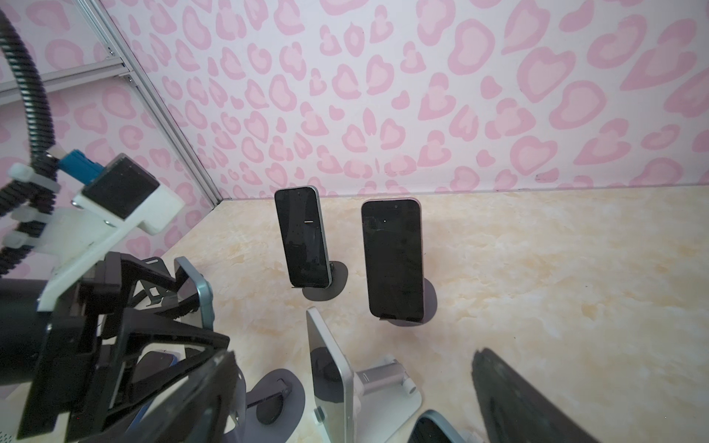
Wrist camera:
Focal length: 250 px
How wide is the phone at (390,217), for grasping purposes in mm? The true width of the phone at (390,217) is 69 mm.
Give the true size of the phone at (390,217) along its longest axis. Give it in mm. Tip to tip, the phone at (390,217) measures about 144 mm.
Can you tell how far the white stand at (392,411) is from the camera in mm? The distance from the camera to the white stand at (392,411) is 273 mm.
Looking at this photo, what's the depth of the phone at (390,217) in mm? The distance between the lens and the phone at (390,217) is 289 mm.
